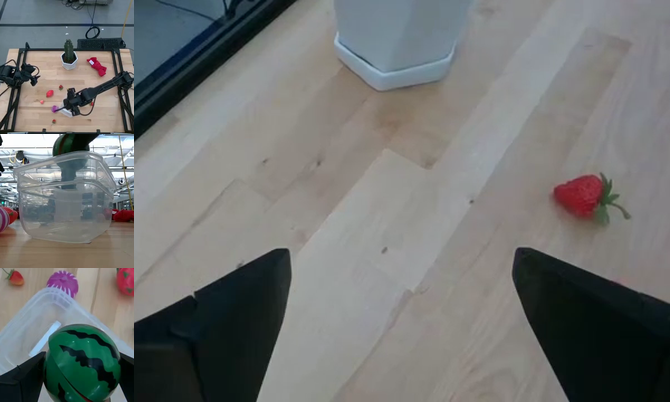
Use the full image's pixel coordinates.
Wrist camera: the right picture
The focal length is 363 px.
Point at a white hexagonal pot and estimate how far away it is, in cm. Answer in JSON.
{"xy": [397, 39], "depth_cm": 30.7}
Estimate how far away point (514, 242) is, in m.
0.291
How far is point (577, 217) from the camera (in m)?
0.299
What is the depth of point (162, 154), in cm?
34.3
